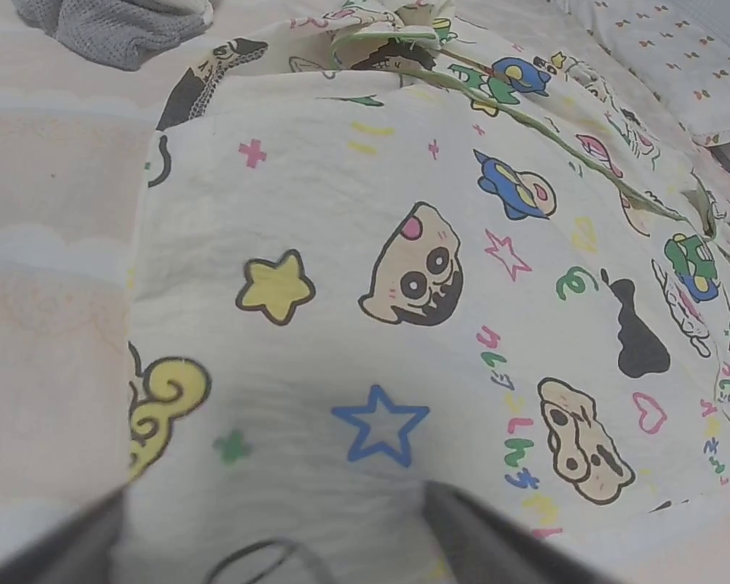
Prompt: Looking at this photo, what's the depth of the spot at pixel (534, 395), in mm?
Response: ~123 millimetres.

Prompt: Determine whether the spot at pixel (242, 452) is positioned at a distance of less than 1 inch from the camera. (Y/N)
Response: N.

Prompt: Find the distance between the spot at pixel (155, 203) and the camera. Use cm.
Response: ~9.7 centimetres.

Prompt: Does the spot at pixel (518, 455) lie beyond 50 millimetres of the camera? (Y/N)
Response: Y.

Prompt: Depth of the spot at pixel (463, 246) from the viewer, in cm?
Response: ~14.3 centimetres.

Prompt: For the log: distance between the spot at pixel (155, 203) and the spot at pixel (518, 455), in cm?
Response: ~13.3 centimetres.

